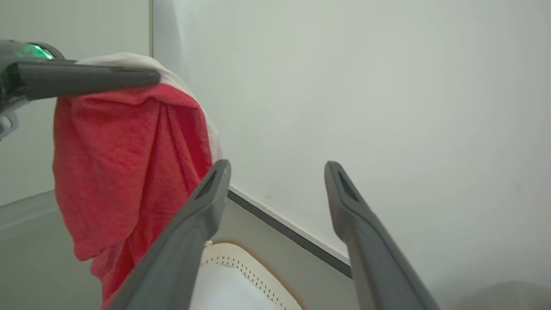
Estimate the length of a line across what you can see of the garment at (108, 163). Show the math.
True size ≈ 13.8 cm
Endpoints: (64, 221), (176, 76)
Size in the image = √((176 − 64)² + (221 − 76)²) = 183 px
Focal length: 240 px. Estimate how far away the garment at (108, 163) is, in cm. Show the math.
Distance = focal length × true size ÷ size in the image = 240 × 13.8 ÷ 183 = 18.1 cm
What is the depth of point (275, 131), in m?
0.768
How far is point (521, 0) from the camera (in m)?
0.366
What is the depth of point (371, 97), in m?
0.562
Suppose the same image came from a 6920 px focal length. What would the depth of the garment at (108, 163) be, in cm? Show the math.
Distance = focal length × true size ÷ size in the image = 6920 × 13.8 ÷ 183 = 521.8 cm
